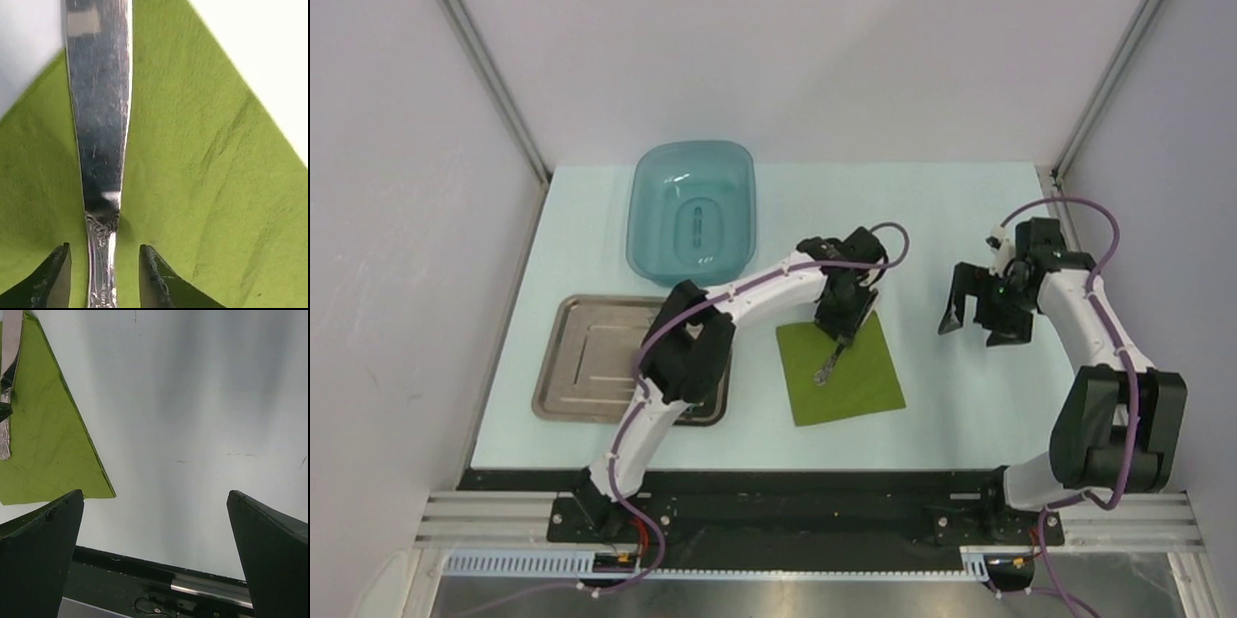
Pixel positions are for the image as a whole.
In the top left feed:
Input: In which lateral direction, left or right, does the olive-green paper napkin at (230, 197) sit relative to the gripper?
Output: right
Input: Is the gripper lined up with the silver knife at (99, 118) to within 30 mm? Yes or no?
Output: no
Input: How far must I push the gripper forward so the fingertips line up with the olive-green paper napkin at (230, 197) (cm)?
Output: ~2.0 cm
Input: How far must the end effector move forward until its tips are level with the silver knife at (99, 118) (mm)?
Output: ~23 mm
